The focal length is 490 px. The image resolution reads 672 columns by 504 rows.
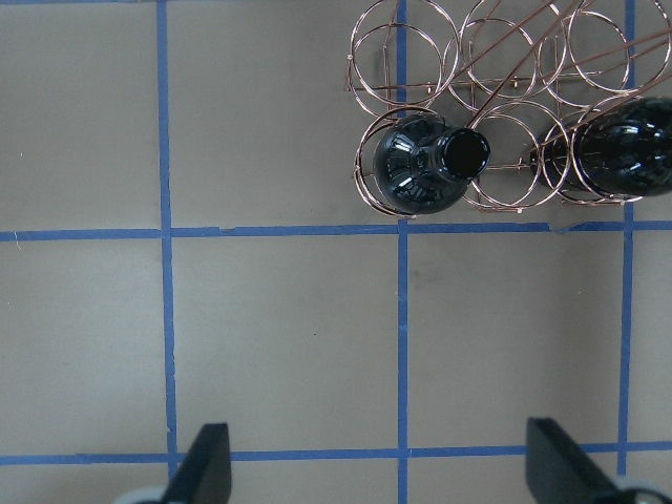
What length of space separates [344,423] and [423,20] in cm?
42.6

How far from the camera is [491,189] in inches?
19.72

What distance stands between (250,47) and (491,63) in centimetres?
24.6

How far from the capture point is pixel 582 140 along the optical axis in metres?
0.385

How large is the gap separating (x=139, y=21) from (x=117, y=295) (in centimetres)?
27.9

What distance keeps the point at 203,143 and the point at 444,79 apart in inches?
9.96

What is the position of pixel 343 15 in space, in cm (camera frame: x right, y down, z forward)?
(0.2, -23.5, 48.8)

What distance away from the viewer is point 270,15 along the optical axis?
1.597ft

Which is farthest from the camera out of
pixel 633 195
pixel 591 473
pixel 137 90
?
pixel 137 90

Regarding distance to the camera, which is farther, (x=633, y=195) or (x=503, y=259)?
(x=503, y=259)

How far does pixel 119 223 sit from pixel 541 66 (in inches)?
18.11

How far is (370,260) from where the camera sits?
505mm

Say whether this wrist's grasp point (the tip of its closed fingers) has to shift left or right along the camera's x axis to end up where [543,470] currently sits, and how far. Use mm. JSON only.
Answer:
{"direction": "right", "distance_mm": 45}

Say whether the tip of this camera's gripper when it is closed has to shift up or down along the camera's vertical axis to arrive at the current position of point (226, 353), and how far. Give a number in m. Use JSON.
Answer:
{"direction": "down", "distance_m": 0.049}

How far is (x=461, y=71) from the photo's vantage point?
18.77 inches

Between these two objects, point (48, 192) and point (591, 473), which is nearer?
point (591, 473)

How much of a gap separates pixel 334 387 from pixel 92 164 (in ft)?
1.113

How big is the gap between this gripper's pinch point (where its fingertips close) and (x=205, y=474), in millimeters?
61

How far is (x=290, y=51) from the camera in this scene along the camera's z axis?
489mm

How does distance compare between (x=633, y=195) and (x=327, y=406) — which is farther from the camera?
(x=327, y=406)

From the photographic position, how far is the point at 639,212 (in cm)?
50.7

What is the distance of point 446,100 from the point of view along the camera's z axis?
0.498m

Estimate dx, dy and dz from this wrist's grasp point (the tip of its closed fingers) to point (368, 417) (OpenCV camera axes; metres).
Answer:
(0.017, 0.119, 0.355)

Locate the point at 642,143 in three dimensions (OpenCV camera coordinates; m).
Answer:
(0.208, -0.073, 0.334)

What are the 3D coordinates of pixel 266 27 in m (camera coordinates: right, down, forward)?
(-0.076, -0.222, 0.487)

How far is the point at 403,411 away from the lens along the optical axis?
515 millimetres

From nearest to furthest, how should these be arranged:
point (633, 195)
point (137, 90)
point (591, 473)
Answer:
1. point (591, 473)
2. point (633, 195)
3. point (137, 90)
